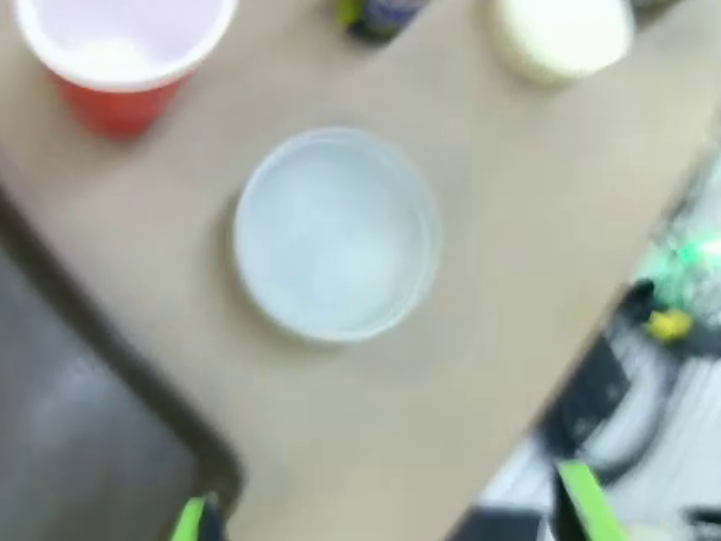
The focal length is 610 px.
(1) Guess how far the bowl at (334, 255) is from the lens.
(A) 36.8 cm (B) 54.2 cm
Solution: A
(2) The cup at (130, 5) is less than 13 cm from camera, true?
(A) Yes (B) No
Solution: B
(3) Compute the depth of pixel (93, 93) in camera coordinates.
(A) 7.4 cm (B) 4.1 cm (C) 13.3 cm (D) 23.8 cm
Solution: D
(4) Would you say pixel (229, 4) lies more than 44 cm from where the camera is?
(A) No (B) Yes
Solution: A
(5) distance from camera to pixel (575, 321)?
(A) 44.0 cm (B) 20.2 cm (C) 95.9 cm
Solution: A
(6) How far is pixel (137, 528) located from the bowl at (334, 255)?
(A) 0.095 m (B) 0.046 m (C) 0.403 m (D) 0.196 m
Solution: D
